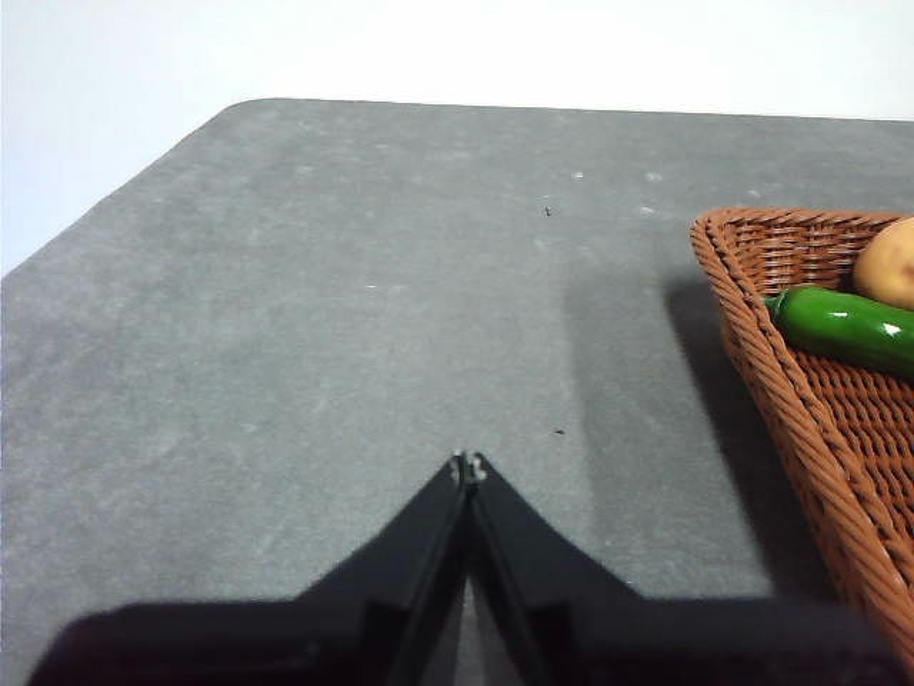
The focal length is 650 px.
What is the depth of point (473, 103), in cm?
73.3
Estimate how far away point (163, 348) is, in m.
0.351
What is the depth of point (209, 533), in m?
0.254
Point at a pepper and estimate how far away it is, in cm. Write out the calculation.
Pixel: (854, 329)
Edge pixels: (834, 356), (851, 294)
Apparent size = sqrt((851 - 834)^2 + (356 - 294)^2) = 64 px
Real size ≈ 3.1 cm
Depth = focal length * real size / apparent size = 650 * 3.1 / 64 = 31.5 cm
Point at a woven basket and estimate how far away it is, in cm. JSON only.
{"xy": [779, 253], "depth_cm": 35.9}
